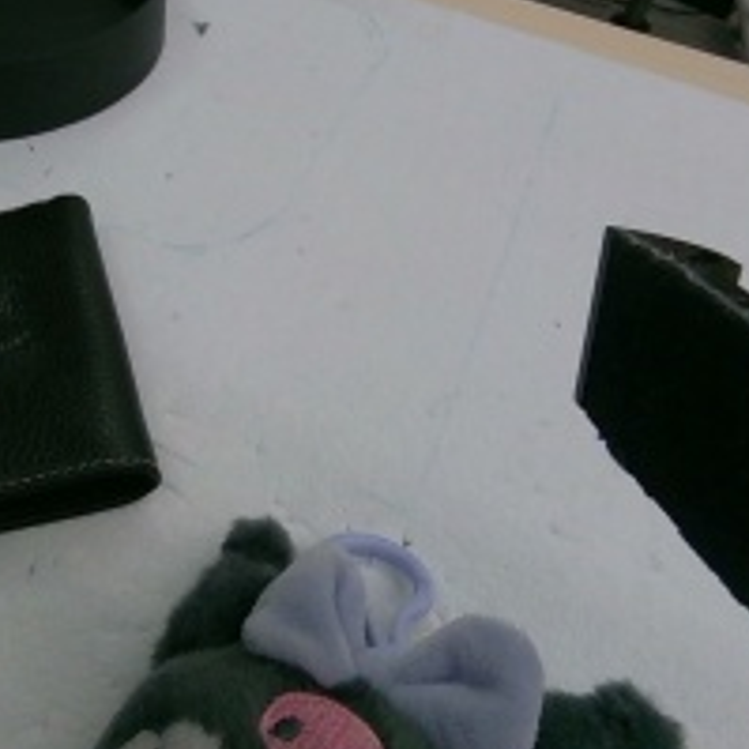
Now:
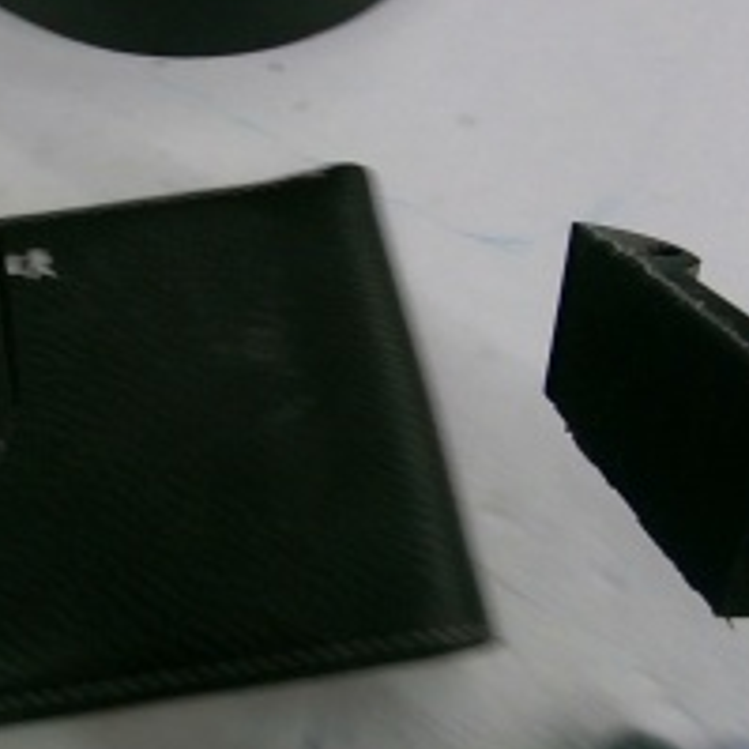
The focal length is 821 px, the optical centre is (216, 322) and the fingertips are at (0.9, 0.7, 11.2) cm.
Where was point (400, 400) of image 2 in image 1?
[95, 330]
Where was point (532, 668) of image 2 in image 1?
[196, 507]
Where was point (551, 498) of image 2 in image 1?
[214, 402]
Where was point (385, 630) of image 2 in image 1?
[78, 461]
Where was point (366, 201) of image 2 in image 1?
[83, 217]
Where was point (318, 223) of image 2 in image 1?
[44, 230]
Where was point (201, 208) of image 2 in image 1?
out of view
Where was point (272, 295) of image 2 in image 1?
[6, 273]
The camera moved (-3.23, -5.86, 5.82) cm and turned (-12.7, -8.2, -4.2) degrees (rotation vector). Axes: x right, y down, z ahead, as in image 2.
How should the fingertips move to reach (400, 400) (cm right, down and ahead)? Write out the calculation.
In image 1: (95, 330)
Lens distortion: small
With the camera's turn undone = (95, 330) rotated by (12.7, 8.2, 4.2) degrees = (219, 141)
Disparity in y = 141 - 400 = -259 px
Pixels from centre = 141 - 322 = -181 px
Depth = (focal length × move down - pixels from centre × move ahead) / disparity = (821 × (-5.86) - (-181) × 5.82) / (-259) = (-4811.06 - (-1053.42)) / (-259) = -3757.64 / (-259) = 14.5 cm
Right of the camera = (x - centre x) × depth / focal length = (400 - 216) × 14.5 / 821 = 3.2 cm
Down from the camera = (y - centre y) × depth / focal length = (400 - 322) × 14.5 / 821 = 1.4 cm
Offset = (right, down, depth) - fingertips = (3.2, 1.4, 14.5) - (0.9, 0.7, 11.2) = (2.3, 0.7, 3.3) cm
Between the fingers? no
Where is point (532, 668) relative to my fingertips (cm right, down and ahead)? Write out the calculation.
In image 1: (196, 507)
Lens distortion: small
With the camera's turn undone = (196, 507) rotated by (12.7, 8.2, 4.2) degrees = (307, 325)
Disparity in y = 325 - 668 = -343 px
Pixels from centre = 325 - 322 = 3 px
Depth = (focal length × move down - pixels from centre × move ahead) / disparity = (821 × (-5.86) - 3 × 5.82) / (-343) = (-4811.06 - 17.46) / (-343) = -4828.52 / (-343) = 14.1 cm
Right of the camera = (x - centre x) × depth / focal length = (532 - 216) × 14.1 / 821 = 5.4 cm
Down from the camera = (y - centre y) × depth / focal length = (668 - 322) × 14.1 / 821 = 5.9 cm
Offset = (right, down, depth) - fingertips = (5.4, 5.9, 14.1) - (0.9, 0.7, 11.2) = (4.5, 5.2, 2.9) cm
Between the fingers? no
